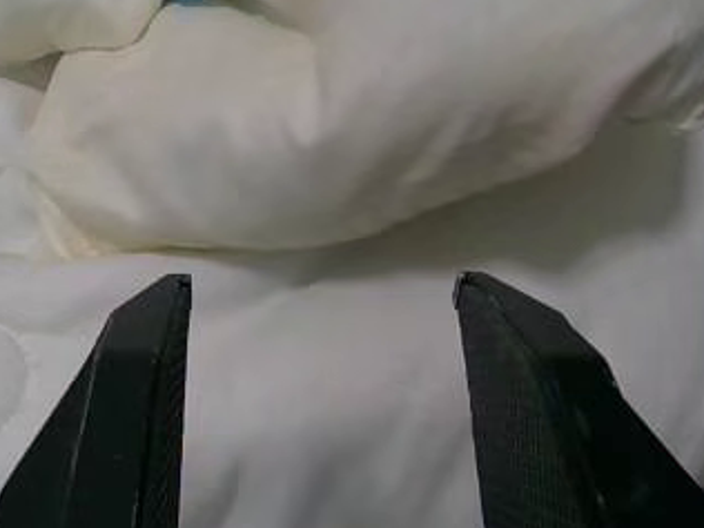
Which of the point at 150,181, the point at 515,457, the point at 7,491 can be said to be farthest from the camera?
the point at 150,181

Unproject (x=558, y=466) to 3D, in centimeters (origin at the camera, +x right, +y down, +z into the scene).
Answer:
(1.8, 1.8, 8.3)

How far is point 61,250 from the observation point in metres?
0.22

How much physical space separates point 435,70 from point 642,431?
4.17 inches

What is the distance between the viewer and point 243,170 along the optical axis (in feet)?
0.65

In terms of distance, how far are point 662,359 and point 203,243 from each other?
0.404 feet

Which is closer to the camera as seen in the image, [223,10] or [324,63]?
[324,63]

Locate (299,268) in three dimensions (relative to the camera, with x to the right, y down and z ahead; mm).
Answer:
(-13, 1, 220)

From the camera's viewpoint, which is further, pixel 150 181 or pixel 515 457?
pixel 150 181

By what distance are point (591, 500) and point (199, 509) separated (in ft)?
0.51

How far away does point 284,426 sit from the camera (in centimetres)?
21.8

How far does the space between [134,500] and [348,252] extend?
0.501ft

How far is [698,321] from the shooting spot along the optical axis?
24.7 cm

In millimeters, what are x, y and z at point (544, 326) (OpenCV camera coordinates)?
(20, 6, 99)

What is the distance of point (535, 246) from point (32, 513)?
179 mm

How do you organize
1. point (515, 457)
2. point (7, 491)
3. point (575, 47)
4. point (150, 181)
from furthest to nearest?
point (150, 181)
point (575, 47)
point (515, 457)
point (7, 491)

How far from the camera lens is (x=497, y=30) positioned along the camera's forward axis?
171 millimetres

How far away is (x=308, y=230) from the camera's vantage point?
0.20 m

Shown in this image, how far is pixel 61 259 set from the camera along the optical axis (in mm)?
225

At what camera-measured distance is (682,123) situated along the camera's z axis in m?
0.20

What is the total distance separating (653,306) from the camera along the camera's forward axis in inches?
9.49

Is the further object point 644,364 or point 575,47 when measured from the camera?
point 644,364

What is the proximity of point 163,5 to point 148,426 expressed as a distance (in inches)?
6.89
